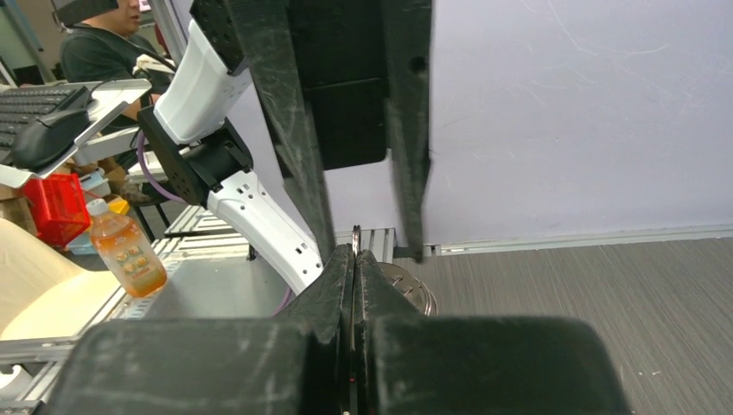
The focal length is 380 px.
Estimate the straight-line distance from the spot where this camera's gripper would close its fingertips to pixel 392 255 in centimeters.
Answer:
59.2

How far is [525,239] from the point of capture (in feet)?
2.430

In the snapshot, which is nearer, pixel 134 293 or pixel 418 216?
pixel 418 216

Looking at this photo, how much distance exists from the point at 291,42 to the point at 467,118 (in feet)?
1.759

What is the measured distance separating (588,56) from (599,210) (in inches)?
11.49

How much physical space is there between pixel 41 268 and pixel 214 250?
95.4 centimetres

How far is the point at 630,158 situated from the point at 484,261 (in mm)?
307

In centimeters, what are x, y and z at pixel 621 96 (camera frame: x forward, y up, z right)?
(58.6, 18.3, 41.1)

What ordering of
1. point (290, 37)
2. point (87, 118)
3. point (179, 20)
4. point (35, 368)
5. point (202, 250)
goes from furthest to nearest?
1. point (202, 250)
2. point (35, 368)
3. point (179, 20)
4. point (87, 118)
5. point (290, 37)

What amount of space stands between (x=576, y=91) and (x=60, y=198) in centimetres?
291.2

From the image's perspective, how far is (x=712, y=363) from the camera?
17.66 inches

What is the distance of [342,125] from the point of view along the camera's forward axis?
19.2 centimetres

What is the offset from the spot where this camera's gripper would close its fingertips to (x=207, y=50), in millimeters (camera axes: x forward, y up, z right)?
(153, 150, -123)

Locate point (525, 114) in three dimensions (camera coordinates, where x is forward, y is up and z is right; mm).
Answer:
(619, 162, 273)

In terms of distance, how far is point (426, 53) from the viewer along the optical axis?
15.3 centimetres

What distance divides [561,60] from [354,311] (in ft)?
2.050

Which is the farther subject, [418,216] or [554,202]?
[554,202]

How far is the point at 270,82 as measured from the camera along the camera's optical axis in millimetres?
150

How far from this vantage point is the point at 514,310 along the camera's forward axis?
22.13 inches

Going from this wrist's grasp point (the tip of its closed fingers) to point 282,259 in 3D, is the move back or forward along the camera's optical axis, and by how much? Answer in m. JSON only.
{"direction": "forward", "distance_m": 0.300}

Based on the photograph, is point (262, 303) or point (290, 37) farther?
point (262, 303)

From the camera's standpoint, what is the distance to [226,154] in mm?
467

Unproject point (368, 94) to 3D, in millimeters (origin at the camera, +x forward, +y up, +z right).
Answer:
(183, 57, 3)

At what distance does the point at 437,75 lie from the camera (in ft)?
1.972

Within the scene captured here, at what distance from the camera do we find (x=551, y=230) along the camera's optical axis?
29.01 inches

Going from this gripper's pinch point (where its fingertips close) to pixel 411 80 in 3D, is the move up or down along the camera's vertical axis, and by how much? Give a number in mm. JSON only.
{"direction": "up", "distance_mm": 72}

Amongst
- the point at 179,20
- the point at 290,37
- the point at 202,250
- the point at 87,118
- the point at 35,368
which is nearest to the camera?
the point at 290,37
